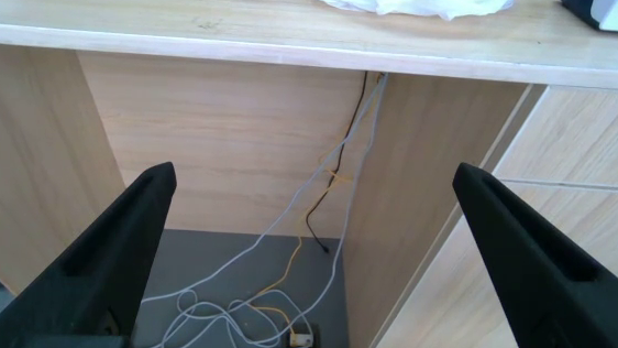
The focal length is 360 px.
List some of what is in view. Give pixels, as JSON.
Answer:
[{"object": "cables", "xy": [260, 313]}]

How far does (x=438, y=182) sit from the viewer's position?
0.573m

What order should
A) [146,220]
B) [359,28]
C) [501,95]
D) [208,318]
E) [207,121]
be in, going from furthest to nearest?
[208,318]
[207,121]
[501,95]
[359,28]
[146,220]

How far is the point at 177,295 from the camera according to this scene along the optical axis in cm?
117.3

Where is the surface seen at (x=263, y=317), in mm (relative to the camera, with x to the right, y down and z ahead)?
(-142, 456, 1150)

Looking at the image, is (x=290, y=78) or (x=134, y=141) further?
(x=134, y=141)

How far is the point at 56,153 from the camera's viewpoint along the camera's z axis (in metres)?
0.818

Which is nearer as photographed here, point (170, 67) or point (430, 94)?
point (430, 94)

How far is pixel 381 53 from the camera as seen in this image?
330 millimetres

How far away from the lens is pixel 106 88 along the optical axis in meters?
0.941

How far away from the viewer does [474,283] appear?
0.624m

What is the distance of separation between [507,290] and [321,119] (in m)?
0.911

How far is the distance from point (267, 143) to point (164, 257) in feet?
1.891

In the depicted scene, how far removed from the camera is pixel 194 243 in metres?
1.304

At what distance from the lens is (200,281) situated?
3.981 ft

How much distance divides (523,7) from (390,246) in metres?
0.484

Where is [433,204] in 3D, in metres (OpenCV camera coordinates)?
(0.196, 0.048, 0.585)

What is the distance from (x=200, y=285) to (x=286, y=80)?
73.0cm
